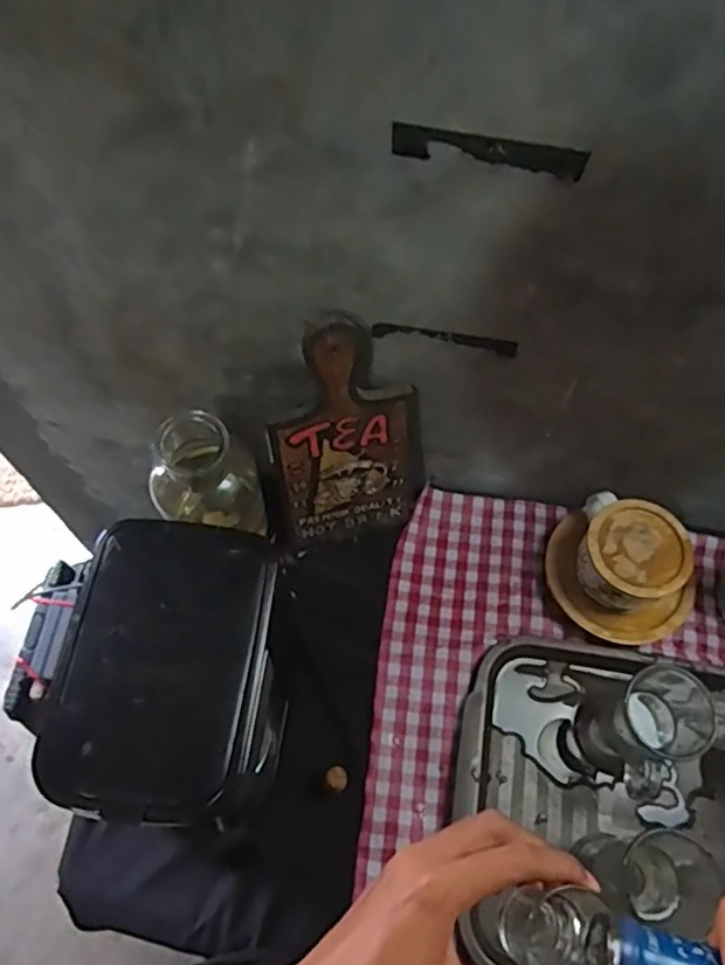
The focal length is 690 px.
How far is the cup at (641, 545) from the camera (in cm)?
71.1
